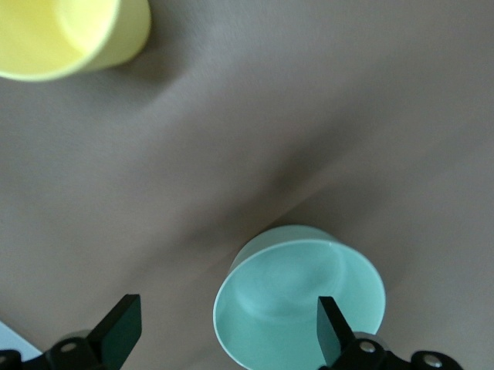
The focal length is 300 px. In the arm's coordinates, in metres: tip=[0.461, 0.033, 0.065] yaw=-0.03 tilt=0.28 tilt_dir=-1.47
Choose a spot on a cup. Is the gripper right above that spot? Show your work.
Cup: at (290, 265)
Where the gripper would land: (232, 233)
Offset right in the picture ≈ 0.047 m
Offset up in the picture ≈ -0.033 m
Picture right, in the arm's axes = (cos(yaw), sin(yaw)) = (cos(-0.03), sin(-0.03)) = (1.000, -0.030)
Picture up, in the arm's axes = (-sin(yaw), cos(yaw)) = (0.030, 1.000)
Move = offset right × picture right + offset up × picture up = 0.047 × (1.000, -0.030) + (-0.033) × (0.030, 1.000) = (0.046, -0.034) m
New position = tip + move = (0.461, 0.033) + (0.046, -0.034) = (0.507, -0.001) m
Length of the move = √(0.046² + (-0.034)²) = 0.057 m
Lined up (within 0.02 m)? 0.057 ≥ 0.02, so no
